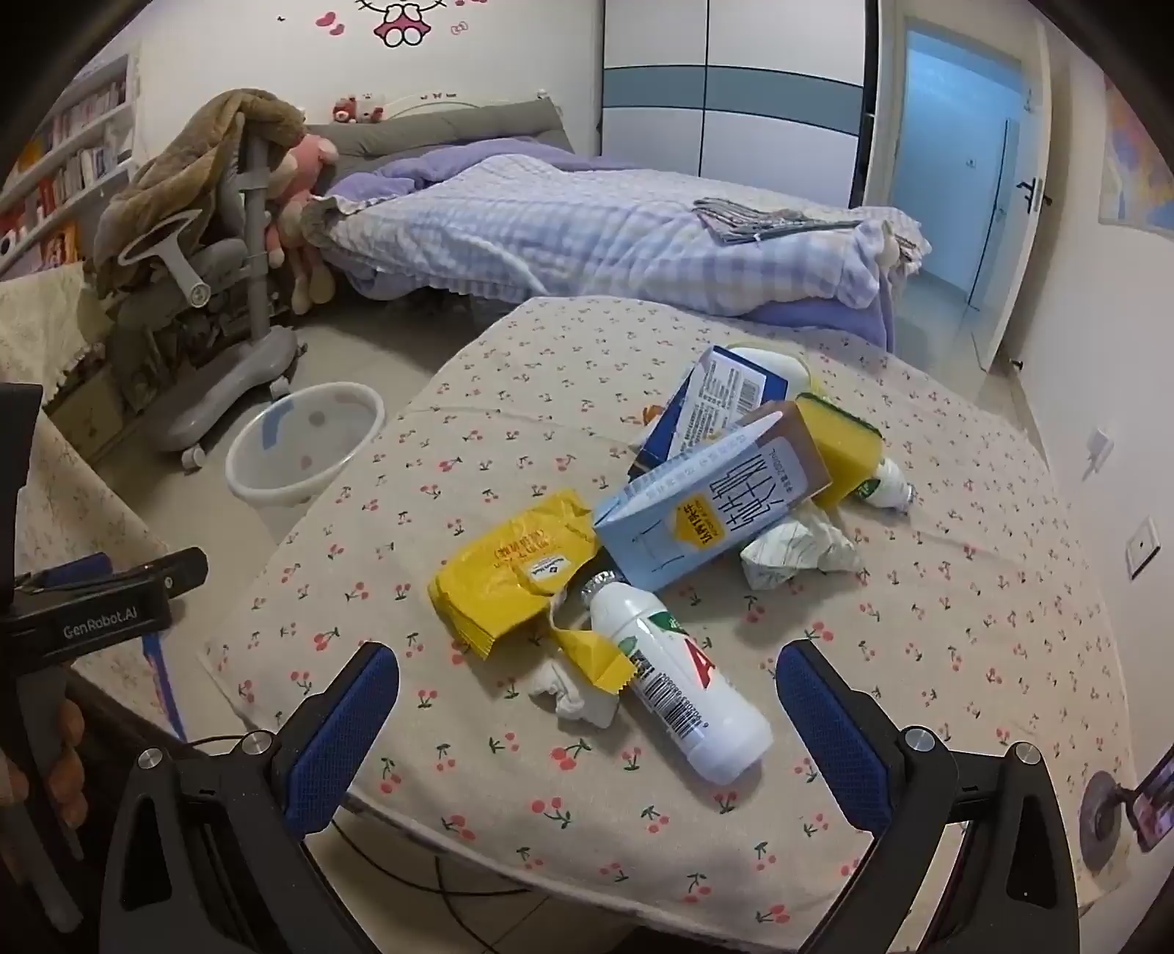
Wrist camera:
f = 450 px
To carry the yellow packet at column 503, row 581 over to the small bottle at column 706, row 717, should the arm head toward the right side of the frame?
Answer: yes
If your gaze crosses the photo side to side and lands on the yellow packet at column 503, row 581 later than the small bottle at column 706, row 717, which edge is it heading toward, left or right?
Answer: left
